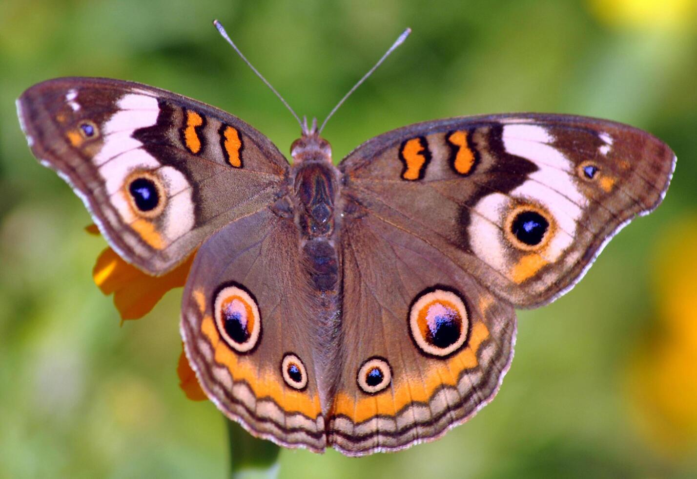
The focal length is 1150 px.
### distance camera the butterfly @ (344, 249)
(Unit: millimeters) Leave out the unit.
102

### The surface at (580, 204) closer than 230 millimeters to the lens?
yep

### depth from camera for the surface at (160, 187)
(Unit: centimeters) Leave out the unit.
9.3

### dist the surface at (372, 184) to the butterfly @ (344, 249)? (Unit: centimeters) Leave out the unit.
0.6

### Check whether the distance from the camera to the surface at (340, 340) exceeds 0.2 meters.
nope

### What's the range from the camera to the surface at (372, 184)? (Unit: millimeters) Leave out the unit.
101

